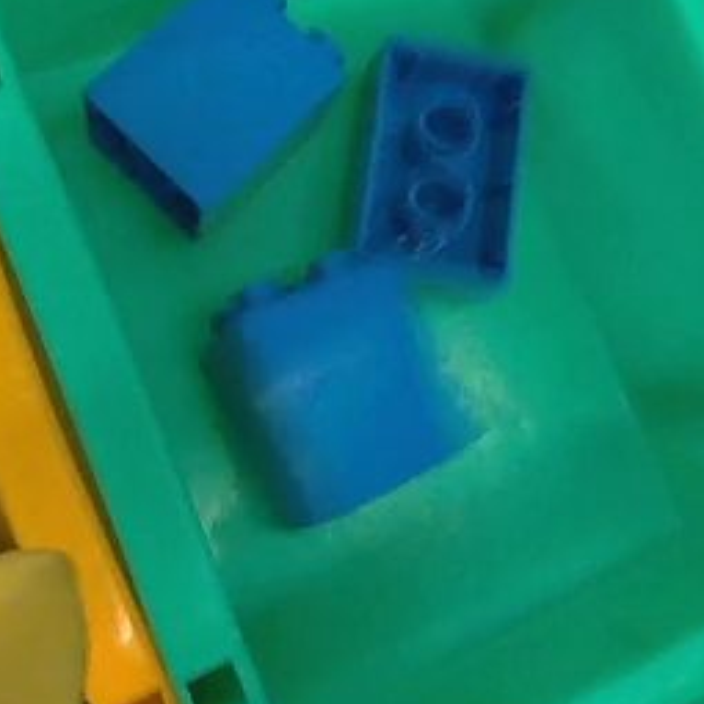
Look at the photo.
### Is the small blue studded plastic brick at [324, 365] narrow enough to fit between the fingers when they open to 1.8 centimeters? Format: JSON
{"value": false}

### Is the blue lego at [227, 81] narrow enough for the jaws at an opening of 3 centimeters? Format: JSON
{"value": false}

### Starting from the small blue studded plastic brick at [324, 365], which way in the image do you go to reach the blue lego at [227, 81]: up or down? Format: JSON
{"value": "up"}

